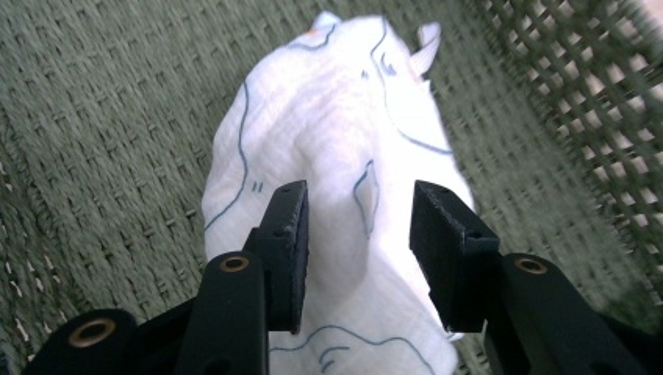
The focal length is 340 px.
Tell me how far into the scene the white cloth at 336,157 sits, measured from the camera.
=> 10.4 centimeters
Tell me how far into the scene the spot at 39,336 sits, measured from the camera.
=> 14.3 centimeters
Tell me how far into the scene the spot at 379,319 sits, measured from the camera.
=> 9.8 centimeters
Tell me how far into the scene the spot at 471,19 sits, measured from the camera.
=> 19.3 centimeters
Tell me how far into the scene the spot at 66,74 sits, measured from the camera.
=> 17.8 centimeters
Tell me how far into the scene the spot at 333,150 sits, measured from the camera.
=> 10.6 centimeters
